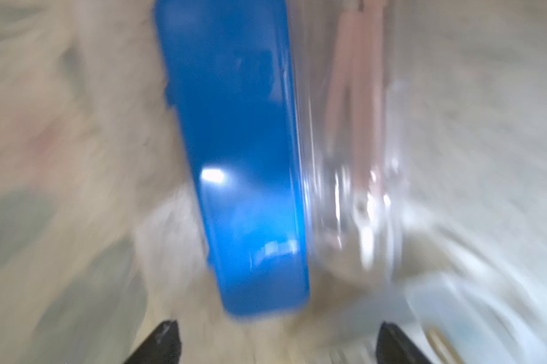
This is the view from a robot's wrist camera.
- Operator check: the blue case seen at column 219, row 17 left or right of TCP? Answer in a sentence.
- For alignment with the blue case, the direction of travel is left.
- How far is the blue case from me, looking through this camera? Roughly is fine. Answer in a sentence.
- The estimated depth of the blue case from the camera is 12 centimetres.
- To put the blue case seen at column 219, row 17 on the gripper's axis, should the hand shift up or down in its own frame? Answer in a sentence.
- In gripper coordinates, the vertical direction toward the blue case seen at column 219, row 17 is up.
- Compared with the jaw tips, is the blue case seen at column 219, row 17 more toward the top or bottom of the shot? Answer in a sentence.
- The blue case seen at column 219, row 17 is closer to the top edge than the jaw tips.
